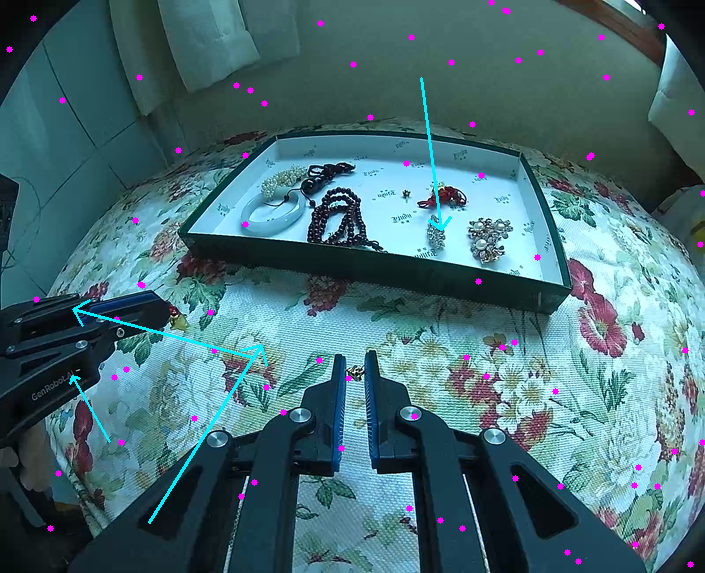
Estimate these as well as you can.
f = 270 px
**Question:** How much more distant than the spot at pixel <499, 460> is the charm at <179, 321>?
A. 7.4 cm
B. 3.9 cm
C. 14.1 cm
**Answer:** C

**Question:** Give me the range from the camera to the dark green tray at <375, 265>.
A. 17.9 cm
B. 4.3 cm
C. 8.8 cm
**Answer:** A

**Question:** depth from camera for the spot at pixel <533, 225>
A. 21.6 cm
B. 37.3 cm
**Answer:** A

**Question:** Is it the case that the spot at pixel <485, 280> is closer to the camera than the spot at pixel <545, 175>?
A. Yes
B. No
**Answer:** A

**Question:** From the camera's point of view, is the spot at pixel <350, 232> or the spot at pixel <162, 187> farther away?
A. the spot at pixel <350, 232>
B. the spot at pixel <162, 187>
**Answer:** B

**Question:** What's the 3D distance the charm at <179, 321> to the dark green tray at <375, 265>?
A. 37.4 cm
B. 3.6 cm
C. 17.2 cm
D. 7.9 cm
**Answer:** C

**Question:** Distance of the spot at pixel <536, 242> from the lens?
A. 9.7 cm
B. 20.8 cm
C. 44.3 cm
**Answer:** B

